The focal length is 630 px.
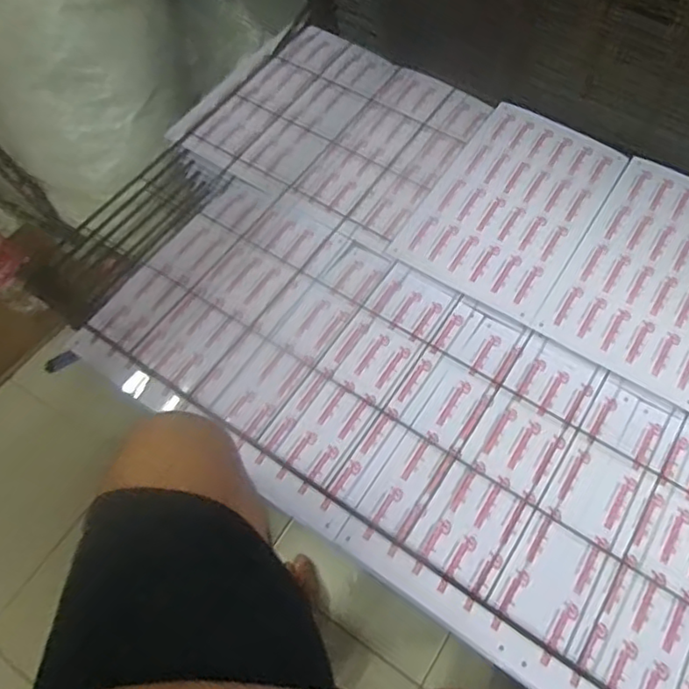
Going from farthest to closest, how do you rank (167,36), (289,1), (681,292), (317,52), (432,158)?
1. (289,1)
2. (167,36)
3. (317,52)
4. (432,158)
5. (681,292)

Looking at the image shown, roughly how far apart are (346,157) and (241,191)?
164 millimetres

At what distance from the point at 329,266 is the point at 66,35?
2.105ft

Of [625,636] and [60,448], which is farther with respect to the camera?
[60,448]

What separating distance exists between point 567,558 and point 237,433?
389 mm

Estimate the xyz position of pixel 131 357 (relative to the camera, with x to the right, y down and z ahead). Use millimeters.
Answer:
(-260, 12, 826)

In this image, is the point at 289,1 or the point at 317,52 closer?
the point at 317,52

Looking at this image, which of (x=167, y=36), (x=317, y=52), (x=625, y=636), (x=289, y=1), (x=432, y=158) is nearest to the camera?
(x=625, y=636)

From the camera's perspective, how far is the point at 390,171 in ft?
3.01

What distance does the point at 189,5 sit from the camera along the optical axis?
128.2cm

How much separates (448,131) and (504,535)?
0.58 meters

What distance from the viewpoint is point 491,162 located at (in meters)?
0.86

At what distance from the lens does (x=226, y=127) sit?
97.4 cm

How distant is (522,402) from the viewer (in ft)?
2.44

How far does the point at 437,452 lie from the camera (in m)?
0.74

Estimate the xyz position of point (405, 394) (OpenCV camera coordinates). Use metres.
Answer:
(0.076, 0.059, 0.769)

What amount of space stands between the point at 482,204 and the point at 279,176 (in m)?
0.31

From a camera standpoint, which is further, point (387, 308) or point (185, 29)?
point (185, 29)

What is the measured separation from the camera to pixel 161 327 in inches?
32.96

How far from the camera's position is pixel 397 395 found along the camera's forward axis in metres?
0.77

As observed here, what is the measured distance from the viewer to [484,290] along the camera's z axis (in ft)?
2.60

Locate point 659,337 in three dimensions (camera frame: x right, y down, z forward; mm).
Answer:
(383, -8, 730)

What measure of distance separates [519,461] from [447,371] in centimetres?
13.6
